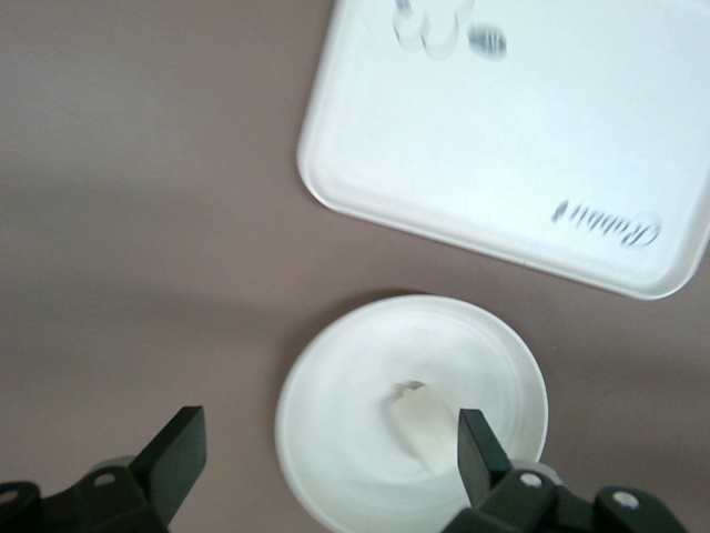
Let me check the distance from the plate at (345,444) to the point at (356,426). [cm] Roughly 1.6 cm in a straight line.
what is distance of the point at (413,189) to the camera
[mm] Looks like 300 mm.
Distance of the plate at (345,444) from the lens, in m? Approximately 0.326 m.
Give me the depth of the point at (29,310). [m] It's roughly 0.296 m from the lens.
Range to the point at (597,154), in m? About 0.308 m.
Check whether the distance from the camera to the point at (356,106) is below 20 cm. no
